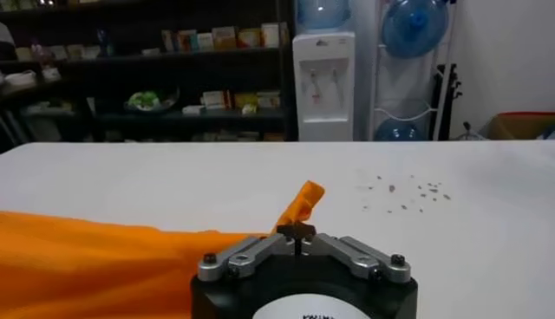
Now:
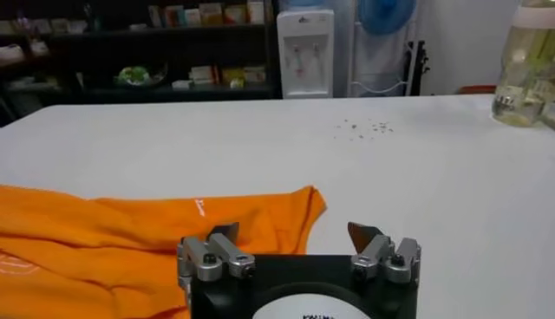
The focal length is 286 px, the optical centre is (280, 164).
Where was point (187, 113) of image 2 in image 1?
[175, 157]
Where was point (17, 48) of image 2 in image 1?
[31, 74]
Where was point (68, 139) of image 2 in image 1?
[25, 191]
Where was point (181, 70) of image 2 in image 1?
[194, 94]
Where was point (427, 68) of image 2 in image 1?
[459, 93]
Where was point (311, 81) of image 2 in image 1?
[329, 108]
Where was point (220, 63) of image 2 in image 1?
[233, 88]
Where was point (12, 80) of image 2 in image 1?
[28, 104]
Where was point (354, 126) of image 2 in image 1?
[392, 189]
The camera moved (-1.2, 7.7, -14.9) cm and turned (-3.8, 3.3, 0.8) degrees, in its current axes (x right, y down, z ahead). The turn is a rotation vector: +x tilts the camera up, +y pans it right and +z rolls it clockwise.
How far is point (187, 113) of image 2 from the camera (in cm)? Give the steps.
In image 1: (175, 157)
Lens distortion: small
Without the rotation = (175, 157) rotated by (3.8, -3.3, -0.8) degrees = (155, 139)
Parallax in x = 155 − 187 = -32 px
Pixels from centre = 155 − 280 = -125 px
Depth = (focal length × move right − pixels from centre × move ahead) / parallax = (286 × (-1.2) − (-125) × (-14.9)) / (-32) = (-343.2 − 1862.5) / (-32) = -2205.7 / (-32) = 68.9 cm
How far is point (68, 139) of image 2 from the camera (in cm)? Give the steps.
In image 1: (25, 191)
Lens distortion: small
Without the rotation = (25, 191) rotated by (3.8, -3.3, -0.8) degrees = (-5, 177)
Parallax in x = -5 − 68 = -73 px
Pixels from centre = -5 − 280 = -285 px
Depth = (focal length × move right − pixels from centre × move ahead) / parallax = (286 × (-1.2) − (-285) × (-14.9)) / (-73) = (-343.2 − 4246.5) / (-73) = -4589.7 / (-73) = 62.9 cm
